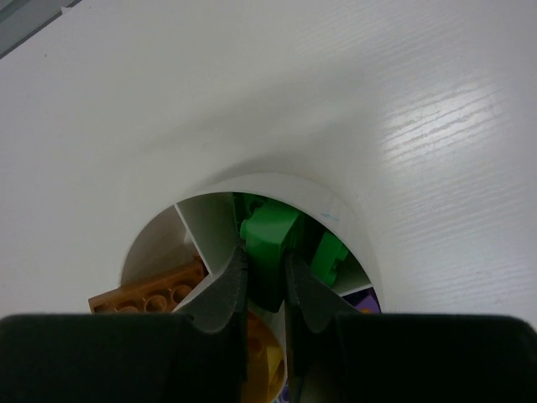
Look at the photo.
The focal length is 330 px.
**Question:** teleop check: sideways distance from claw to the orange-brown flat brick @ (152, 290)? A rough figure will do.
**Answer:** left by 7 centimeters

**Question:** How far are you from the green studded plastic brick @ (270, 234)? Measure from the fingertips. A rough figure will do.
**Answer:** 2 centimeters

